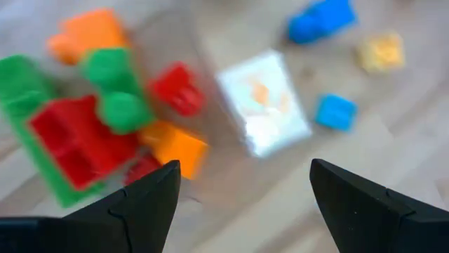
Assess: is the green block located at (x=125, y=113) narrow enough for a finger spread of 5 cm? Answer yes or no. -> yes
Express, in the camera's frame, the shift needed to bring the green block located at (x=125, y=113) to the location of the small blue plastic block located at (x=337, y=109): left/right, up/down, forward/back. -> 18.9 cm to the right, then 0.9 cm up, then 7.8 cm forward
Is the small blue plastic block located at (x=337, y=109) too wide to go between the gripper's fingers at their full opening of 2 cm? Answer yes or no. -> yes
